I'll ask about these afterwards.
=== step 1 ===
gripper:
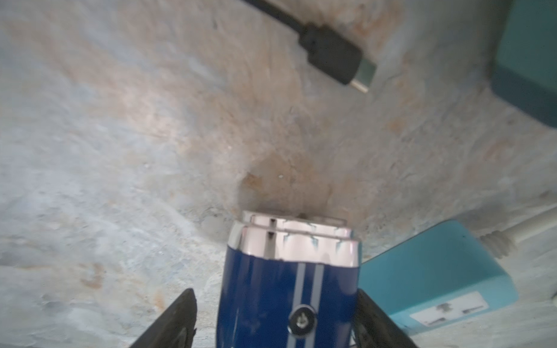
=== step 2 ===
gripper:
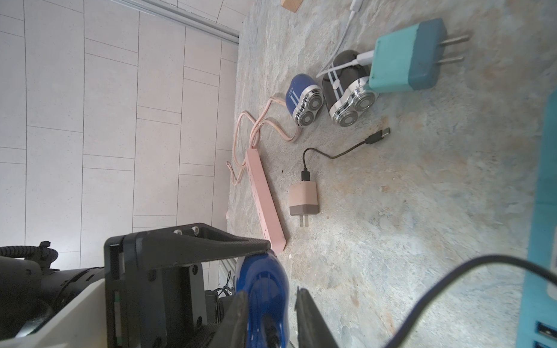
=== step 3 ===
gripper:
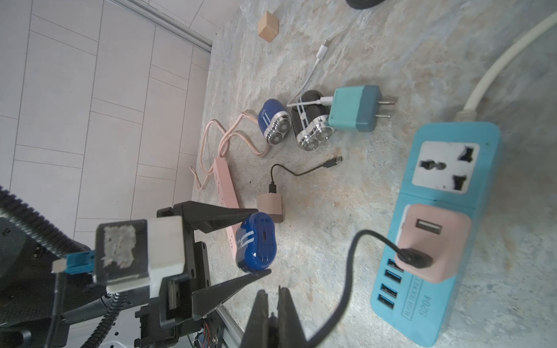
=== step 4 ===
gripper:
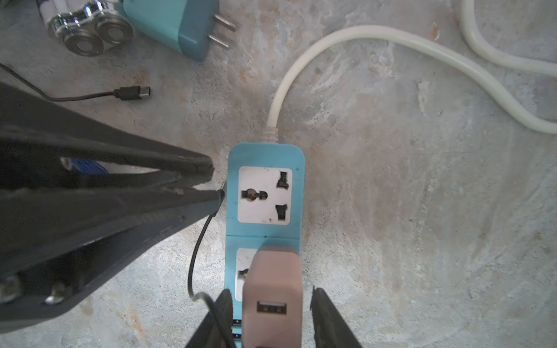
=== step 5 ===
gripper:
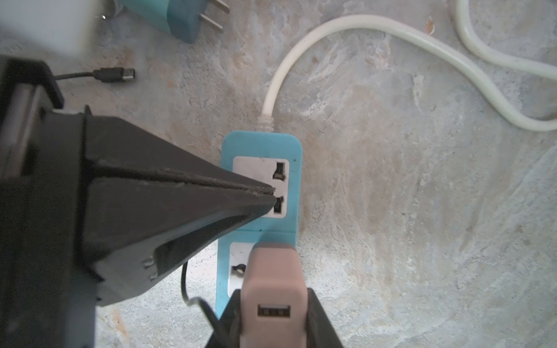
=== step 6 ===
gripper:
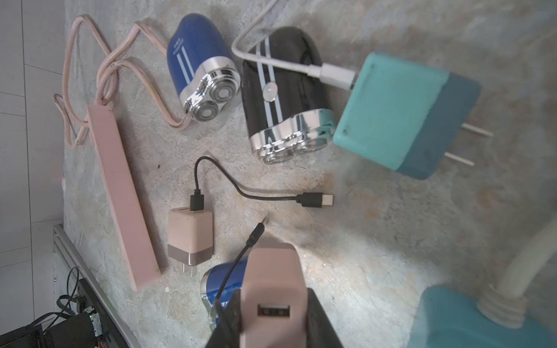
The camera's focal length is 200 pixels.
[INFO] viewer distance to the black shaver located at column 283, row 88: 11.8 centimeters.
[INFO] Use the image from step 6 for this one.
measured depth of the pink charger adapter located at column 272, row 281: 7.7 centimeters.
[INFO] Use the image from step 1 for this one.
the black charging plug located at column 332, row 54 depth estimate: 5.8 centimeters.
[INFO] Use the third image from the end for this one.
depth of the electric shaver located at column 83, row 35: 12.9 centimeters.
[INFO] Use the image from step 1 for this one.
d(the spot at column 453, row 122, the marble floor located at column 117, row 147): 12.6 centimeters.
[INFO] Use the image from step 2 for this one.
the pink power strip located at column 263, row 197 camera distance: 39.5 centimeters.
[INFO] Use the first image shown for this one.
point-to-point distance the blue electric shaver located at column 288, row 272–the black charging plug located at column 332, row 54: 6.4 centimeters.
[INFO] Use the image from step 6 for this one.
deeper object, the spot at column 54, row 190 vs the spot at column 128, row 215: The spot at column 54, row 190.
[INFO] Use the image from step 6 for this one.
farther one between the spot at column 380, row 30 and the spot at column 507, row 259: The spot at column 380, row 30.
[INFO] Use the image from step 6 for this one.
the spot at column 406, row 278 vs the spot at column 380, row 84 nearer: The spot at column 380, row 84.
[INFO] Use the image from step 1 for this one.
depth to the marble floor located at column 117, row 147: 7.1 centimeters.
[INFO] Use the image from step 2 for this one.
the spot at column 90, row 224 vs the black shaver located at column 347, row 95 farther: The spot at column 90, row 224.
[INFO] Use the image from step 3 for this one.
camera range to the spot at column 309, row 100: 27.3 centimeters.
